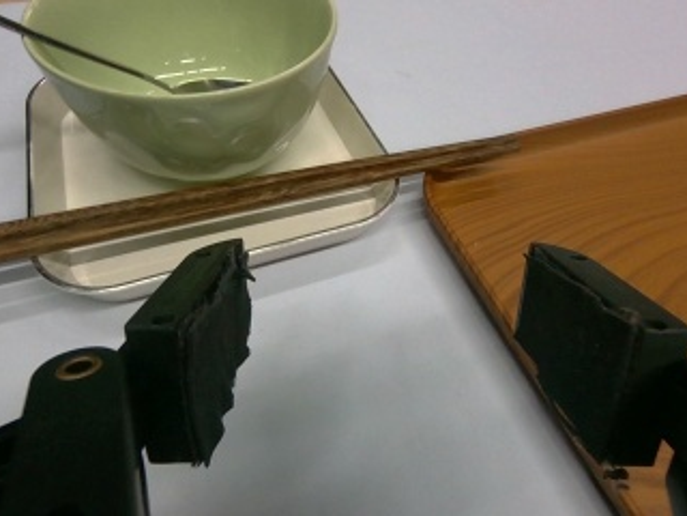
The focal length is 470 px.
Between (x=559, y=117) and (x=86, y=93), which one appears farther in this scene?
(x=559, y=117)

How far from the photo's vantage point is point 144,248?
0.639 feet

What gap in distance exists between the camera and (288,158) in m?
0.23

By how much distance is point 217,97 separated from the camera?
6.08 inches

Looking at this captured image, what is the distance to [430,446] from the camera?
156 mm

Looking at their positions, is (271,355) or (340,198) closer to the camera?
(271,355)

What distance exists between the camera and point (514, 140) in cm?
22.7

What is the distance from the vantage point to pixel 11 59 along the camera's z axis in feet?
0.89

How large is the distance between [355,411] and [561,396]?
8.8 cm

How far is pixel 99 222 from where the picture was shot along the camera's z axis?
0.17 meters

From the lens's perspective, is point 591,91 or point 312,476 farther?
point 591,91

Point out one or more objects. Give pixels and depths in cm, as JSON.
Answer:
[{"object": "chopsticks", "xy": [211, 198], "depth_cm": 18.5}]

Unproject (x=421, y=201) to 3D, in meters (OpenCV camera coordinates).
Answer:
(0.037, -0.027, 0.223)

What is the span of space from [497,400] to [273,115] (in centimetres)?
13.3

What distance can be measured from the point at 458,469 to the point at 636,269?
0.12 meters

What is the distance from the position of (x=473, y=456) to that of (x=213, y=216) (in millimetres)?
129

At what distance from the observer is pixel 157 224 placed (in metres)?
0.18

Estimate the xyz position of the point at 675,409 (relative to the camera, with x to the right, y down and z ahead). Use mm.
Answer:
(50, 23, 69)
